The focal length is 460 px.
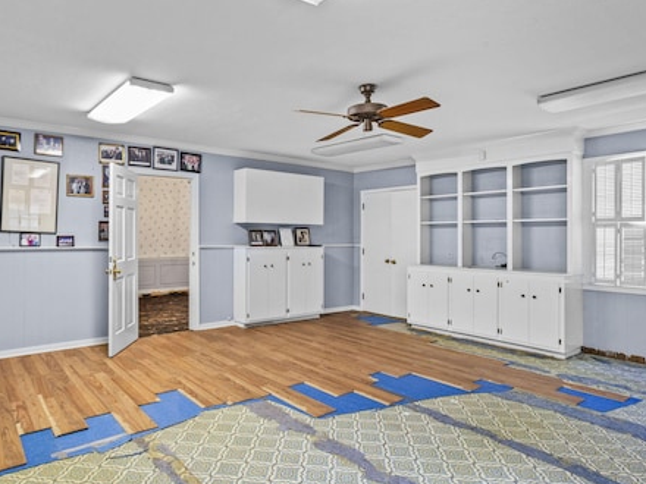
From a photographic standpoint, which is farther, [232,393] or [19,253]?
[19,253]

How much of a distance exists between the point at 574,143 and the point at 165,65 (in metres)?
4.23

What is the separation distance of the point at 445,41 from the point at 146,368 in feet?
11.7

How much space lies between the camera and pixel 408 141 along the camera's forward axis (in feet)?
18.2

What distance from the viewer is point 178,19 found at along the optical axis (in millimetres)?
2449

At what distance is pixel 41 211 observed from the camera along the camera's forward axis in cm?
460

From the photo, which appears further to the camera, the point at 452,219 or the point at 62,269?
the point at 452,219

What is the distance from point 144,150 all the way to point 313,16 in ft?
11.7

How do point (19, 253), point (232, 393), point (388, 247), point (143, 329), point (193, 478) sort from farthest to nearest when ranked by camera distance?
point (388, 247) > point (143, 329) > point (19, 253) > point (232, 393) > point (193, 478)

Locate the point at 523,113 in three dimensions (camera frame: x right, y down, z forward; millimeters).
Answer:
(1832, -1187, 4509)

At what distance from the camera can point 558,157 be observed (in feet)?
17.2

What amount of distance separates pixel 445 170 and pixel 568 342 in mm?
2476

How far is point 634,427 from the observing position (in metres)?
3.22

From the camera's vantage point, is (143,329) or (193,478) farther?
(143,329)

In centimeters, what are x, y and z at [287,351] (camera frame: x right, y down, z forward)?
(-40, 117, 492)

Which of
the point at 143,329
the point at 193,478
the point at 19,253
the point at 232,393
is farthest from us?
the point at 143,329

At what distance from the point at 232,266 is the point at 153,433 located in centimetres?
362

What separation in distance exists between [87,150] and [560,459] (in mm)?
5052

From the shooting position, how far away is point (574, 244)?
521 centimetres

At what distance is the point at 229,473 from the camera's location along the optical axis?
236 cm

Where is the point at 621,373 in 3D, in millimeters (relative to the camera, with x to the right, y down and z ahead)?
(2711, 1209, 4516)

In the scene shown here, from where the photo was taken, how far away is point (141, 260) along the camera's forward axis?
868 centimetres

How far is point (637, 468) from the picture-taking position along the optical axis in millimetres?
2649
